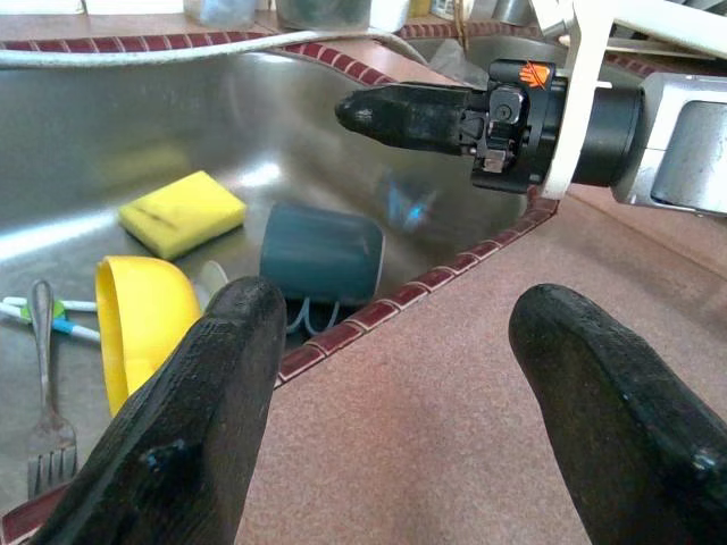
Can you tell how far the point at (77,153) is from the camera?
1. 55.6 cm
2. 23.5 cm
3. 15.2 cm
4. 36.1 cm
4
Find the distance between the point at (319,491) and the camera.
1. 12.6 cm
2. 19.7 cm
1
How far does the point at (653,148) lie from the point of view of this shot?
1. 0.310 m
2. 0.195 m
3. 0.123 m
2
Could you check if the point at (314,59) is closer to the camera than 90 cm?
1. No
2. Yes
2
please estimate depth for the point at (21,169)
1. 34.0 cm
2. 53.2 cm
1
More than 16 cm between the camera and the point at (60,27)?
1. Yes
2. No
1
